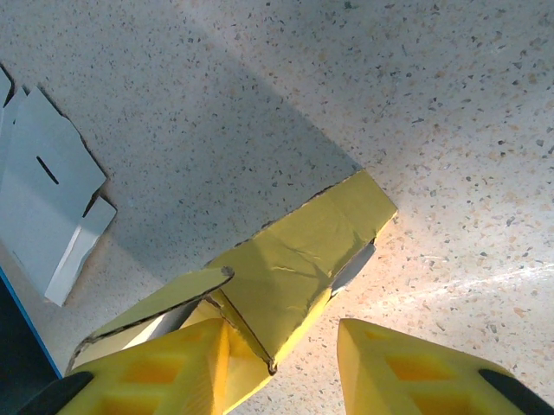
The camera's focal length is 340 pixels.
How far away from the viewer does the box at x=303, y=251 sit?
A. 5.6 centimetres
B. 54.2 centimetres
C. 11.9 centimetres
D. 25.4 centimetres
C. 11.9 centimetres
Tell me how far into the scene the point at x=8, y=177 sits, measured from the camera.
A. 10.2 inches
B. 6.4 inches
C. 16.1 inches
C. 16.1 inches
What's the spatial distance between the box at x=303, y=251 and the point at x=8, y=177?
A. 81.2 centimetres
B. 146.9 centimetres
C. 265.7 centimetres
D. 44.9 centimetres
D. 44.9 centimetres
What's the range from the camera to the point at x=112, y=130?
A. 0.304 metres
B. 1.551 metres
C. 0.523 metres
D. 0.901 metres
A. 0.304 metres
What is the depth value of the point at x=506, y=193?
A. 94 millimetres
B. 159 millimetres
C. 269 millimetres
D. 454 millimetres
B. 159 millimetres
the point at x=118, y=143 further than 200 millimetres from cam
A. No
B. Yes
B. Yes
